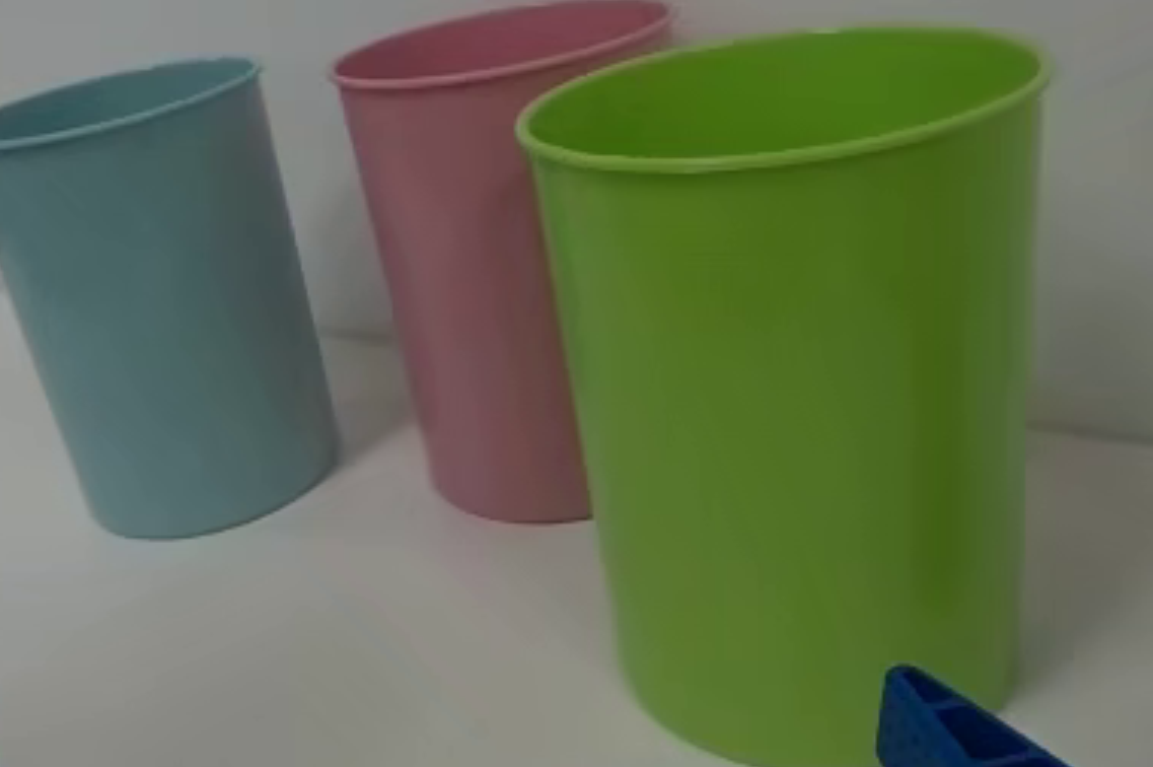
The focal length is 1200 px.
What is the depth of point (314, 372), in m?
0.665
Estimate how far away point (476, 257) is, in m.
0.524
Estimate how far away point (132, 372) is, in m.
0.590
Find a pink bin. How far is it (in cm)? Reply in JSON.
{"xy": [448, 196], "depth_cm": 51.5}
